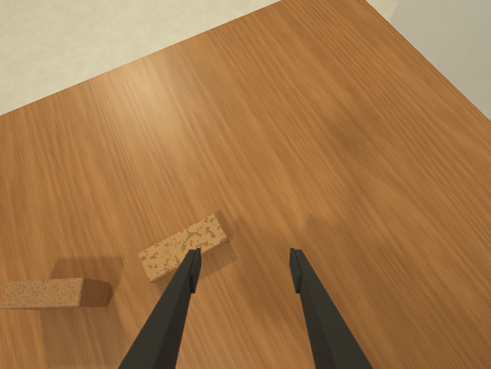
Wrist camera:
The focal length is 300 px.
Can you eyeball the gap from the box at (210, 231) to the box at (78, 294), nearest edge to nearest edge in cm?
about 2.9 cm
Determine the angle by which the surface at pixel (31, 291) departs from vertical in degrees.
about 90°
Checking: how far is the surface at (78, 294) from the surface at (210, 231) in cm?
about 9.3 cm
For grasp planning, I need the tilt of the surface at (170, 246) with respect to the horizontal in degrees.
about 0°
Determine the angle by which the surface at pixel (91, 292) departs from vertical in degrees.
about 0°
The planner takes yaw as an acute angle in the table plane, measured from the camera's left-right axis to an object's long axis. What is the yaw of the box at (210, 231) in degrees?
about 29°
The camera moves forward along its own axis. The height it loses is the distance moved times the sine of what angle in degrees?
about 67°
